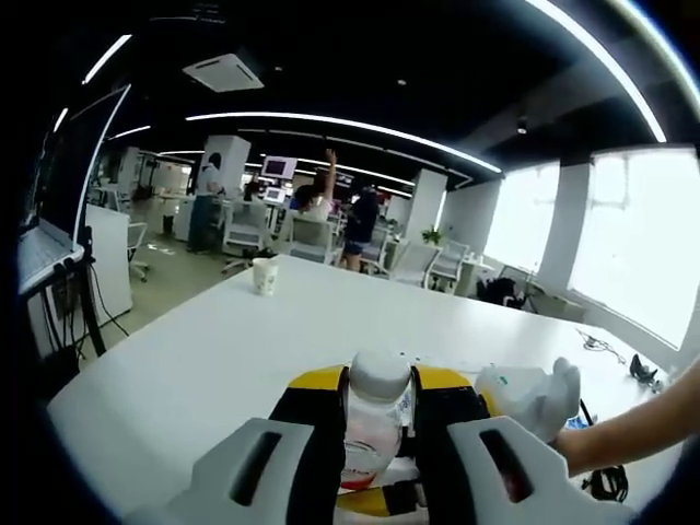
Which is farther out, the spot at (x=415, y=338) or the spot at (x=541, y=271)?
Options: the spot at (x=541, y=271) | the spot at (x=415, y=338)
the spot at (x=541, y=271)

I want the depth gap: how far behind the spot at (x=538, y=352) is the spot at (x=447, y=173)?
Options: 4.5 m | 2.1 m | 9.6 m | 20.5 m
4.5 m

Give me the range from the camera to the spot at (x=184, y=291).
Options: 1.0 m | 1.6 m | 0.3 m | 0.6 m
1.6 m

